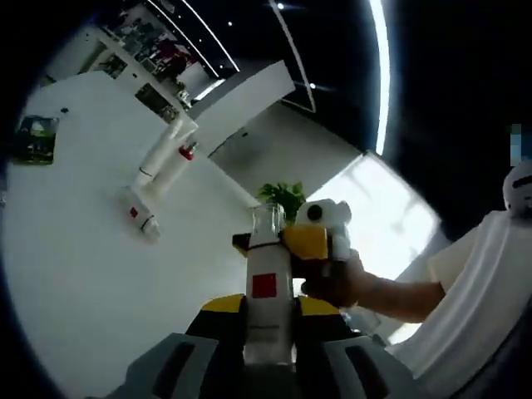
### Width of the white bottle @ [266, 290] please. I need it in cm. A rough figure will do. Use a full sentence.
The estimated width of the white bottle @ [266, 290] is 3 centimetres.

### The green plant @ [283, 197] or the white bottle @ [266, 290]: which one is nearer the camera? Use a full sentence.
Of the green plant @ [283, 197] and the white bottle @ [266, 290], the lower depth value goes to the white bottle.

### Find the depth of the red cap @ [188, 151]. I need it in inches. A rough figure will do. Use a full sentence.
The red cap @ [188, 151] sits 13 inches from the camera.

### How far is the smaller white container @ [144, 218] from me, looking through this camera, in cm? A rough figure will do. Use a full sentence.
The smaller white container @ [144, 218] has a depth from the camera of 24 centimetres.

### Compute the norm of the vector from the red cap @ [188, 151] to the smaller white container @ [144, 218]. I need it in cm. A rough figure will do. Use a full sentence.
The distance of the red cap @ [188, 151] from the smaller white container @ [144, 218] is about 18 centimetres.

